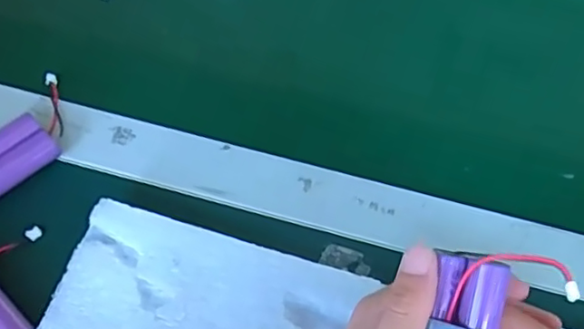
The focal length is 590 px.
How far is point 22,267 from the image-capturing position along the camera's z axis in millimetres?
363

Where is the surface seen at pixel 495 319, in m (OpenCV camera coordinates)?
(0.086, 0.065, 0.236)

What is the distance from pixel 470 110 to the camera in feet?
1.693

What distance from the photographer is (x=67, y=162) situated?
392 millimetres

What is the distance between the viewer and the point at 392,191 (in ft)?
1.194

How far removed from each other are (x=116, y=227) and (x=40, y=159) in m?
0.077

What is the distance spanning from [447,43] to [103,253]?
0.340m

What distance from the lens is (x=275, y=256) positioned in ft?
1.117

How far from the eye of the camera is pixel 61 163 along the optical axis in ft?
1.284

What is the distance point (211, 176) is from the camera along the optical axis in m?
0.386

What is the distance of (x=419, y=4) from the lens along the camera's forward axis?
1.726 feet

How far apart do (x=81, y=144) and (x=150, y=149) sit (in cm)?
4.2

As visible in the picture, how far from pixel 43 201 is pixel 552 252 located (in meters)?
0.310

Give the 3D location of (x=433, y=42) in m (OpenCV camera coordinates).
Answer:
(0.127, -0.108, 0.526)

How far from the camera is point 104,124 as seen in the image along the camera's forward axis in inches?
15.88

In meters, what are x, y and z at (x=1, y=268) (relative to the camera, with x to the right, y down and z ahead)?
(-0.165, 0.061, 0.361)
